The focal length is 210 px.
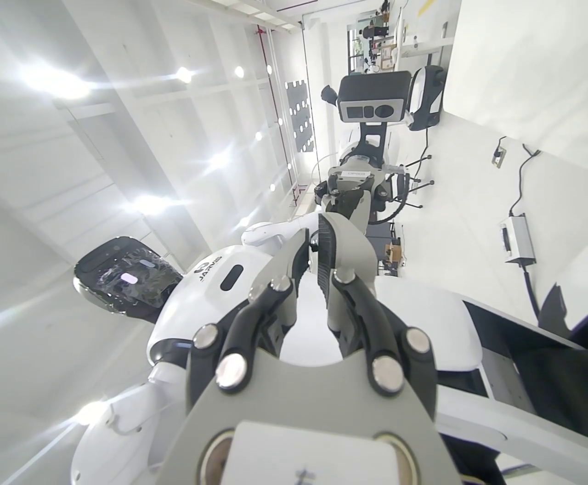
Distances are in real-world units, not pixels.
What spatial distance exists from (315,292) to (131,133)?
4371 millimetres

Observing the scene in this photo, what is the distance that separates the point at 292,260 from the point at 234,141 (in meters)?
5.636

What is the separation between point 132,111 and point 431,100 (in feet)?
13.992

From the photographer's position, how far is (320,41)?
550.9 centimetres

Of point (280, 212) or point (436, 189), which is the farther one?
point (280, 212)

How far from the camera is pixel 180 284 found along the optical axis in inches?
17.96

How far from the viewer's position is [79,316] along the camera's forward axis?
109.36 inches

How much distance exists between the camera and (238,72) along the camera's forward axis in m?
4.911

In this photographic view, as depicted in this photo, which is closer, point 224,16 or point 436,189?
point 436,189

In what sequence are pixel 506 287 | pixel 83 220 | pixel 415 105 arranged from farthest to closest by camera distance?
pixel 83 220 → pixel 415 105 → pixel 506 287

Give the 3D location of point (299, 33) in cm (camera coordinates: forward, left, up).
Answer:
(558.5, 33.7, 528.4)

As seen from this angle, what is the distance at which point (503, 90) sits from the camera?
31.0 cm

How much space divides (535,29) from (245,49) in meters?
6.587

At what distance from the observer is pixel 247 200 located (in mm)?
5509

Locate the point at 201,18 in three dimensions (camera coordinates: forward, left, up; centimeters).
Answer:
(406.8, 218.0, 414.3)

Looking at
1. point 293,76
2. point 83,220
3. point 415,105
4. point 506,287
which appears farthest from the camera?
point 293,76

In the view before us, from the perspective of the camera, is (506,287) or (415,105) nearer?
(506,287)

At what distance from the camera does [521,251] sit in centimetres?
112.0

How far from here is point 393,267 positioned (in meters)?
4.212

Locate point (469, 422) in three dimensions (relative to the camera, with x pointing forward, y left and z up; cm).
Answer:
(30.2, -23.3, -28.9)

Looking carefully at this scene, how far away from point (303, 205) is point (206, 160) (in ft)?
11.822

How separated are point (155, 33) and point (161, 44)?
139mm

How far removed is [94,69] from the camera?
2.885 m
